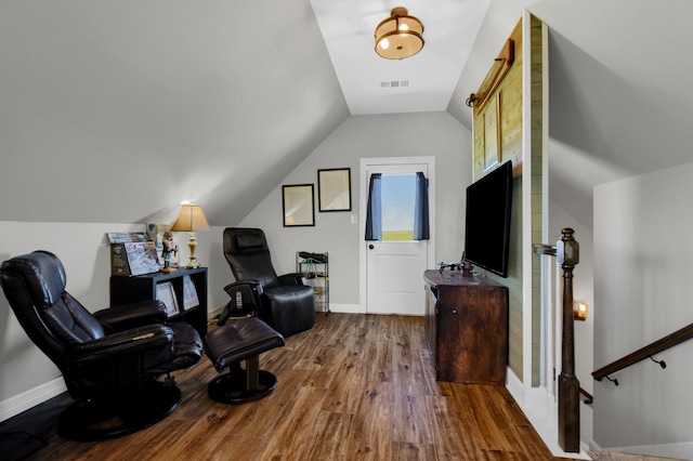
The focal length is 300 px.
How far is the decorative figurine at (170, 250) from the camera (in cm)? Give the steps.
Endpoints: (169, 230), (169, 270)
Actual span ≈ 37.0 cm
Span in the image = 270 − 230 = 40 px
Depth = focal length × actual span / span in the image = 300 × 37.0 / 40 = 277.5 cm
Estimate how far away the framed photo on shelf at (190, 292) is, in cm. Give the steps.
Endpoints: (188, 275), (189, 309)
Actual span ≈ 33.1 cm
Span in the image = √((189 − 188)² + (309 − 275)²) = 34 px
Depth = focal length × actual span / span in the image = 300 × 33.1 / 34 = 292.1 cm
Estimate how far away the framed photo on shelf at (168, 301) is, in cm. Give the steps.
Endpoints: (162, 282), (170, 317)
Actual span ≈ 31.6 cm
Span in the image = √((170 − 162)² + (317 − 282)²) = 36 px
Depth = focal length × actual span / span in the image = 300 × 31.6 / 36 = 263.3 cm
